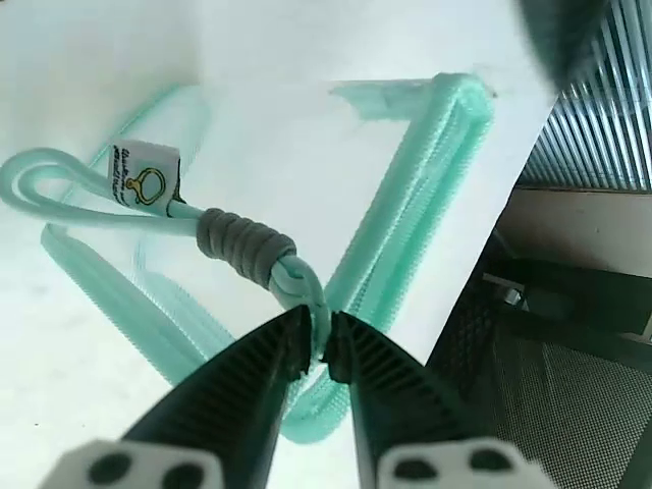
What's the depth to the point at (292, 326)?
That's 12.3 cm.
If I'm looking through this camera, how far away is the point at (233, 374)?
10.2 cm, roughly.
What depth would a depth sensor at the camera report for the point at (420, 466)?
I'd say 7.5 cm.
Where along the depth axis is the point at (281, 472), counting from the camera?
It's about 44.3 cm away.
